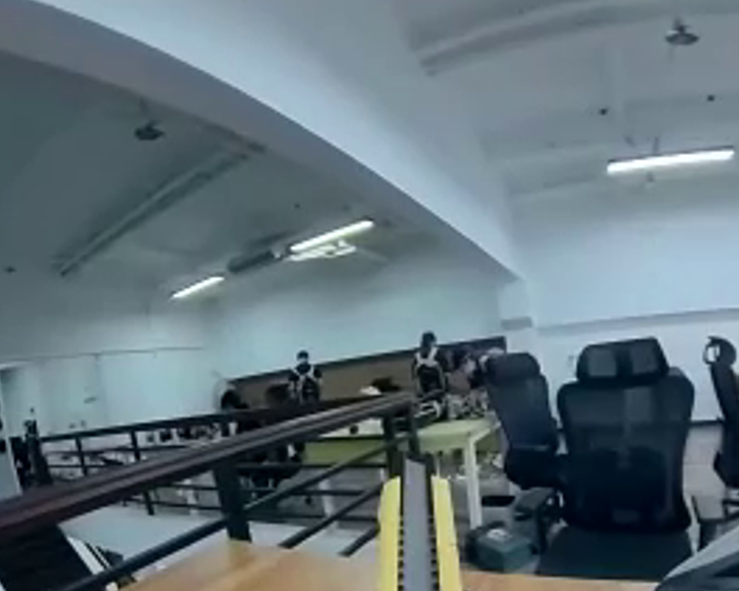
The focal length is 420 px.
For the log: distance between the spot at (x=566, y=63) and the spot at (x=712, y=169)?
1) 2.4m 2) 1.0m 3) 1.6m 4) 0.7m
-> 1
camera to the spot at (x=163, y=197) distance pls
1) 6.6m 2) 14.1m 3) 9.7m 4) 4.5m
-> 4
How far away from the viewer does the spot at (x=544, y=222) sit?
1) 5.2m 2) 2.7m
-> 1
I'm wondering how far the spot at (x=163, y=197) is from the spot at (x=639, y=340).
1) 4.6m 2) 2.6m
-> 1
Which is more close to camera, the spot at (x=536, y=222) or the spot at (x=331, y=65)?
1) the spot at (x=331, y=65) 2) the spot at (x=536, y=222)
-> 1
Need to know if the spot at (x=566, y=63) is further from the camera than the spot at (x=639, y=340).
1) No 2) Yes
-> 2
